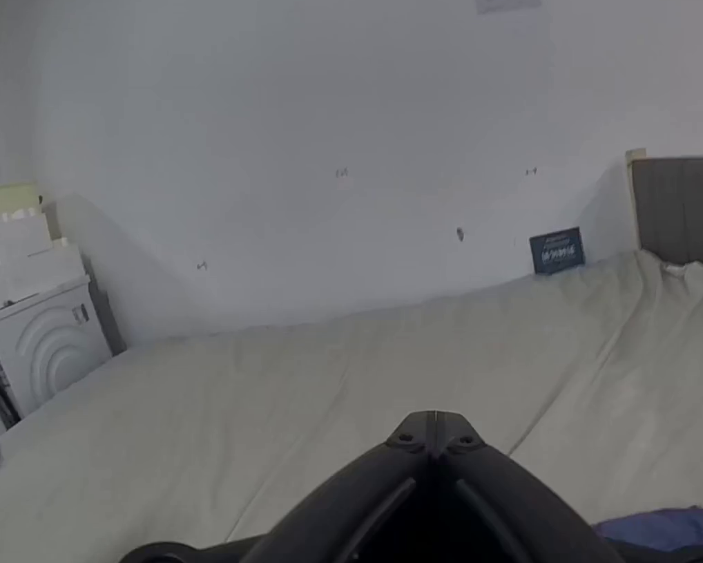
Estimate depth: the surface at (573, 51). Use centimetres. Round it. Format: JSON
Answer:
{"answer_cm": 98}
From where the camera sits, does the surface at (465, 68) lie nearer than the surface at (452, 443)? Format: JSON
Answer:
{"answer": false}
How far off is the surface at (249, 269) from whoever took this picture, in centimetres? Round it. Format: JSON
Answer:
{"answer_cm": 143}
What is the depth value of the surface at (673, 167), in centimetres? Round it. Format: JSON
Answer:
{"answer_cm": 69}
